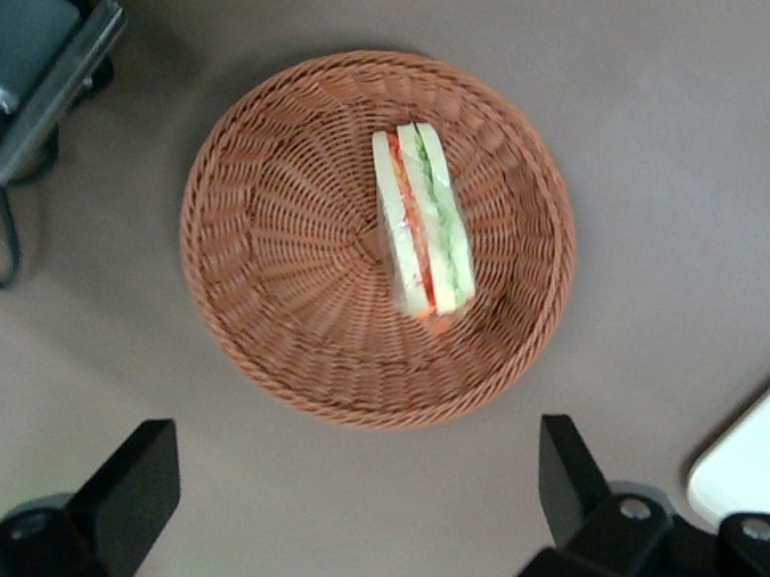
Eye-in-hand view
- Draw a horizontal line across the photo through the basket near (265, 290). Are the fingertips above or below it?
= below
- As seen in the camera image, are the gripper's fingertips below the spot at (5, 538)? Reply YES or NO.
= NO
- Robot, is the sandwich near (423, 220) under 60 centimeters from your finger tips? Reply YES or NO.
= YES
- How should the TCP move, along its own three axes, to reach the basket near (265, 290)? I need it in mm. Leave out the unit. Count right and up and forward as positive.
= -135, -65, 347
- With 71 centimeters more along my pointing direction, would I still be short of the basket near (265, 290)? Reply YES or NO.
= NO
